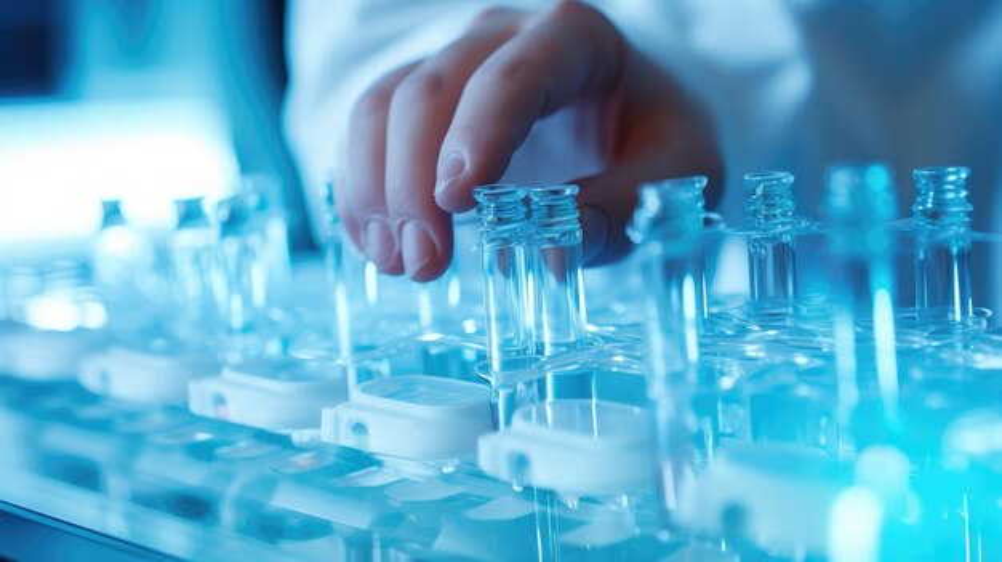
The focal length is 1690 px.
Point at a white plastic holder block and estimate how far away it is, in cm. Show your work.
Pixel: (573, 449)
Edge pixels: (477, 449), (652, 449)
Apparent size = 652 - 477 = 175 px
True size ≈ 5.1 cm
Distance from the camera = focal length × true size / apparent size = 1690 × 5.1 / 175 = 49.3 cm
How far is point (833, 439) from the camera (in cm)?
48.3
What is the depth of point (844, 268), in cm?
49.5
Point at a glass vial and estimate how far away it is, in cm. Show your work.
Pixel: (671, 317)
Edge pixels: (671, 180), (671, 509)
Apparent size = 509 - 180 = 329 px
True size ≈ 9.3 cm
Distance from the camera = focal length × true size / apparent size = 1690 × 9.3 / 329 = 47.8 cm
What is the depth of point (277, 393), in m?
0.604
